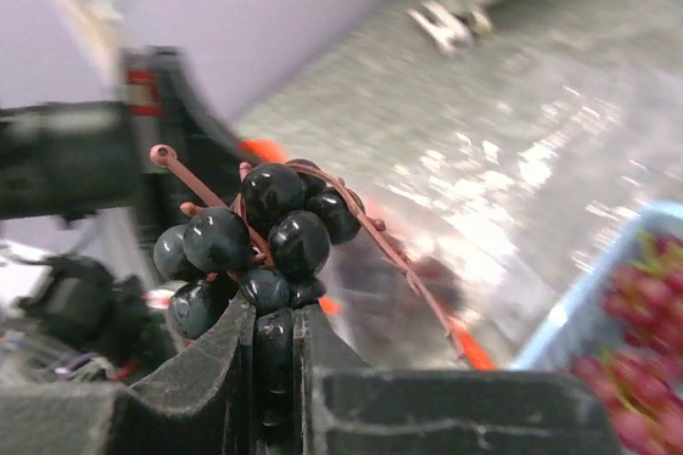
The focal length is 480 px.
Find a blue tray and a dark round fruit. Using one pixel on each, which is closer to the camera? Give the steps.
Blue tray: at (576, 325), depth ≈ 32.4 cm
Dark round fruit: at (300, 246), depth ≈ 13.6 cm
Comparison: 13.6 < 32.4
Closer: dark round fruit
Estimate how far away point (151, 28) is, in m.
0.65
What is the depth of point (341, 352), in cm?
9.4
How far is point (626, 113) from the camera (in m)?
0.47
